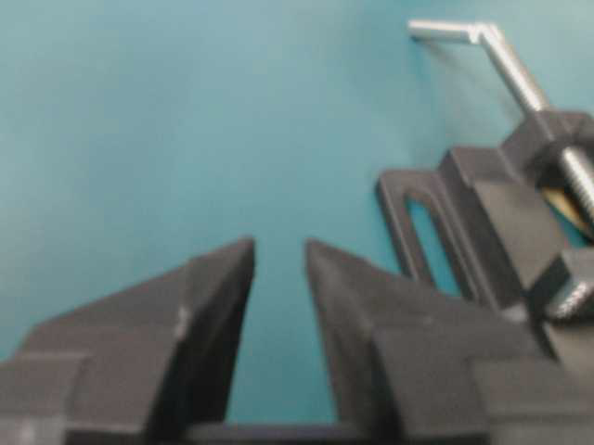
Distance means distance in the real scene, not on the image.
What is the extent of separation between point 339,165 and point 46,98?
0.452 feet

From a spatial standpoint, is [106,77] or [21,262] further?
[106,77]

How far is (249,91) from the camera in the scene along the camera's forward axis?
30.2 centimetres

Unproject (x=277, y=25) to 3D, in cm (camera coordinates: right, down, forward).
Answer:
(-1.0, -11.6, 34.4)

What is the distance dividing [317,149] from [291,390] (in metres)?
0.12

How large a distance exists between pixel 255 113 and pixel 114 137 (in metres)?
0.07

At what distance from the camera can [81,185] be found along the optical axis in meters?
0.25

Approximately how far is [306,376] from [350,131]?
13.4 centimetres

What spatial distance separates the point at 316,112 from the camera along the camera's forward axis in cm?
30.1

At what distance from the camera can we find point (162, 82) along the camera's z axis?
296 millimetres

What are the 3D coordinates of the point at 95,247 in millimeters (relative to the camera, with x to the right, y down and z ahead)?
(-75, 7, 228)

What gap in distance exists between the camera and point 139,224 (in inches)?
9.37

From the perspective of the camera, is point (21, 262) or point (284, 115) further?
point (284, 115)

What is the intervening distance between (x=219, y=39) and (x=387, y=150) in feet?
0.37

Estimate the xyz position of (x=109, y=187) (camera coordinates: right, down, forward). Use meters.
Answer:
(-0.077, -0.017, 0.249)

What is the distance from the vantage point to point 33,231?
0.756 feet

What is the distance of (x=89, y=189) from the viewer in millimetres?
247

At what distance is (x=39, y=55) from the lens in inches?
11.78

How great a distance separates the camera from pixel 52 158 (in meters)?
0.26

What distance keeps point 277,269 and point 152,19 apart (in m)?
0.18
